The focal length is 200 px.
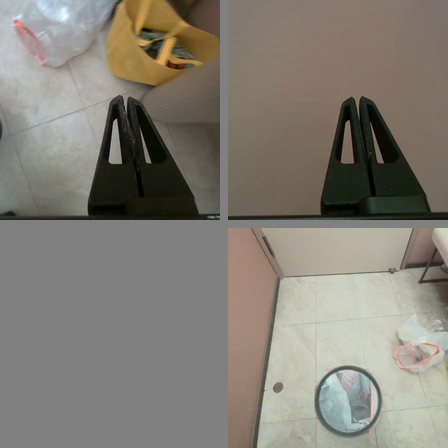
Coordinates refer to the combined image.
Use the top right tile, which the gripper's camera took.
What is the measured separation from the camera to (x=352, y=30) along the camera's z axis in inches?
11.42

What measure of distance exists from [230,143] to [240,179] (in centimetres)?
4.3

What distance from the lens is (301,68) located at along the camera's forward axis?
0.25 metres

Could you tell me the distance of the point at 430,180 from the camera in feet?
1.75

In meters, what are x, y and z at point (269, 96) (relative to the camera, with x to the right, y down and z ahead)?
(-0.079, -0.015, 0.227)

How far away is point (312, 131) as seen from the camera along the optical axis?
0.886 ft

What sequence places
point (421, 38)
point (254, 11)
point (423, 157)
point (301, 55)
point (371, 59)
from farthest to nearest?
point (423, 157)
point (421, 38)
point (371, 59)
point (301, 55)
point (254, 11)

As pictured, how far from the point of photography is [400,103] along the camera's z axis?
1.286ft

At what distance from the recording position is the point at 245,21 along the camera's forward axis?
202mm

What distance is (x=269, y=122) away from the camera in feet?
0.76

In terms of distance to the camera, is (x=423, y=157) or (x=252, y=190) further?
(x=423, y=157)

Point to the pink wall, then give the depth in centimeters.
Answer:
[266, 76], 22.2 centimeters

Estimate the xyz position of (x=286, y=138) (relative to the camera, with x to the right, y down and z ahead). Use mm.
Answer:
(-65, 36, 248)

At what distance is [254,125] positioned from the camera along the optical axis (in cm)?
22.1

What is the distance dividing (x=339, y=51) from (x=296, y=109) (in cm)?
10.3

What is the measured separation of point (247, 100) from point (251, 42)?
0.200 feet

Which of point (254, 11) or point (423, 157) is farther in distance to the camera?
point (423, 157)

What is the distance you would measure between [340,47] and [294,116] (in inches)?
4.61
